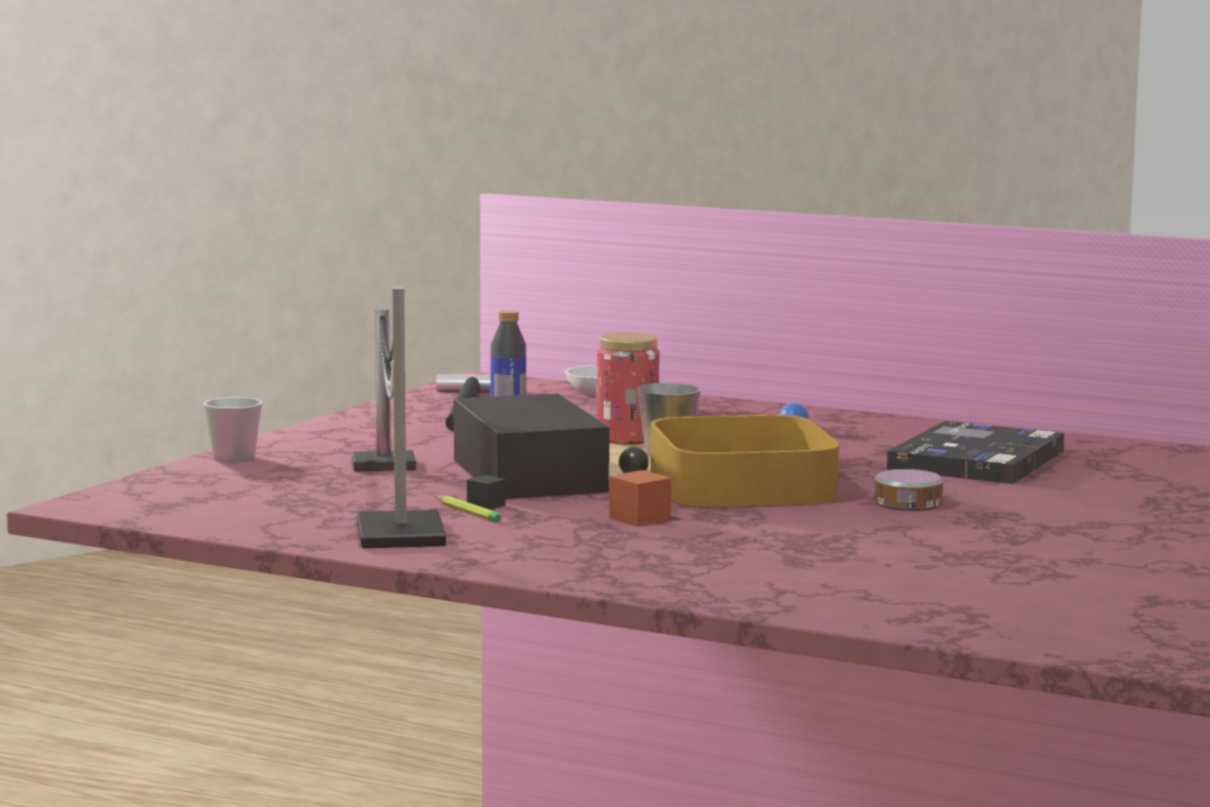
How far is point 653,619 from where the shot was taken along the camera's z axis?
2.462 meters

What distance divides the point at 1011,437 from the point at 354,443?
898 millimetres

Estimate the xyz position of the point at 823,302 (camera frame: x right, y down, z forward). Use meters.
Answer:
(0.331, -0.152, 3.569)

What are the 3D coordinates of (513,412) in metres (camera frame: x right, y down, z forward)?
(-0.117, 0.012, 3.034)

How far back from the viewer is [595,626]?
384.9 centimetres

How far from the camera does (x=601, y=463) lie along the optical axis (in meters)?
2.955

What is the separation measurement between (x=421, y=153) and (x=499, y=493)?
3449mm

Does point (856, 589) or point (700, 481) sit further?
point (700, 481)

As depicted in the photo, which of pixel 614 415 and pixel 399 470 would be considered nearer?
pixel 399 470

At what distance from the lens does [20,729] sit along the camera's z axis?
4.497 m

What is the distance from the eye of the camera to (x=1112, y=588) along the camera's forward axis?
2547mm

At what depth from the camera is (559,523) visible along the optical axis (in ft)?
9.234

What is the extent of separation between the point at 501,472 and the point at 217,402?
18.47 inches

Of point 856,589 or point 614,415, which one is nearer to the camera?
point 856,589

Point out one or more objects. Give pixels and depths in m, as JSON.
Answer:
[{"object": "pencil", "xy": [470, 508], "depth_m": 2.851}]

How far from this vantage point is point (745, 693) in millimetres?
3743

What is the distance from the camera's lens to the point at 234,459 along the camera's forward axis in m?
3.124

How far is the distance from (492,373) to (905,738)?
2.861 ft
